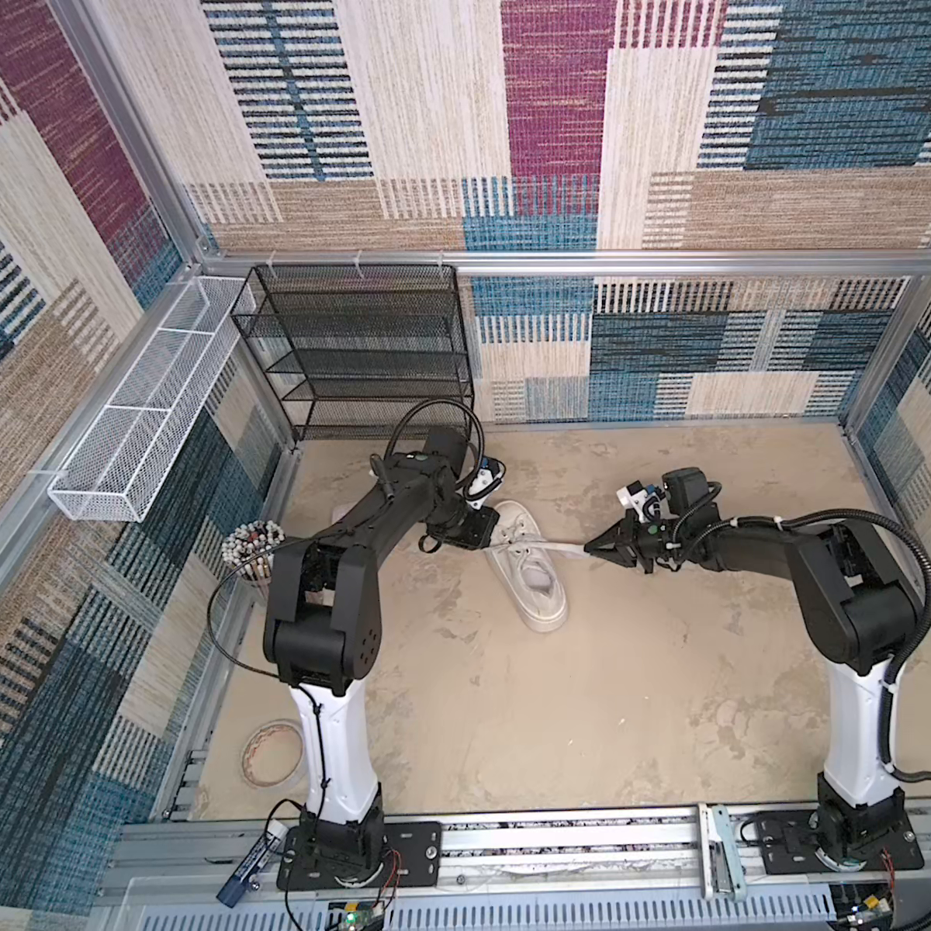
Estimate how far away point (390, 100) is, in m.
0.781
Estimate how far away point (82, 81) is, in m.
0.732
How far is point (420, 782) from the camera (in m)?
0.807
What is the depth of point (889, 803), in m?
0.651
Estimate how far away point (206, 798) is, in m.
0.799
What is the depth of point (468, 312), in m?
1.059
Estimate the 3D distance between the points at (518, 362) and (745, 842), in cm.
85.5
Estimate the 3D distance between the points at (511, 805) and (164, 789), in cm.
51.0
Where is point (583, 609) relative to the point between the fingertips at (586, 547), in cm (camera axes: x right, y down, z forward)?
-0.6, 10.2, -0.1
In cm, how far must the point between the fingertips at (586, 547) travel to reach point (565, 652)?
17.1
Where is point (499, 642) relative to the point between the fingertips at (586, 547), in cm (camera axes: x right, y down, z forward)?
-14.2, 14.9, -3.1
